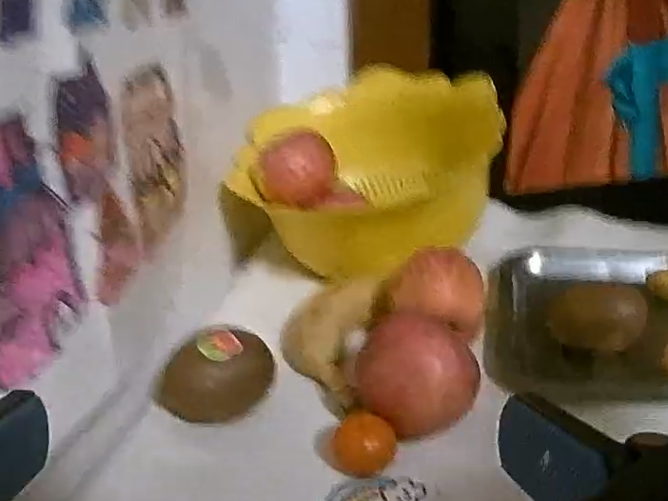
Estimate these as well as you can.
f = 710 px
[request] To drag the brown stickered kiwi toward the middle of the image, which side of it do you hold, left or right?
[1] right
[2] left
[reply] [1] right
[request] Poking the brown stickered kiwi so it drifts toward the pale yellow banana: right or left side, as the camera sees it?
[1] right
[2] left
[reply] [2] left
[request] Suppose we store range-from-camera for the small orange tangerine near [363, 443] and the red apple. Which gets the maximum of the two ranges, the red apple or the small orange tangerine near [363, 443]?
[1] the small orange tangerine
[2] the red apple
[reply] [2] the red apple
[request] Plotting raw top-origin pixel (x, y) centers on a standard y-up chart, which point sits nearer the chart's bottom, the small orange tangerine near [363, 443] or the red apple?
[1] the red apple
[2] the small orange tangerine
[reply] [1] the red apple
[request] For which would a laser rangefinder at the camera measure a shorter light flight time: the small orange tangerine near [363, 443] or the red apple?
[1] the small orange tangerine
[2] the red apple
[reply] [1] the small orange tangerine
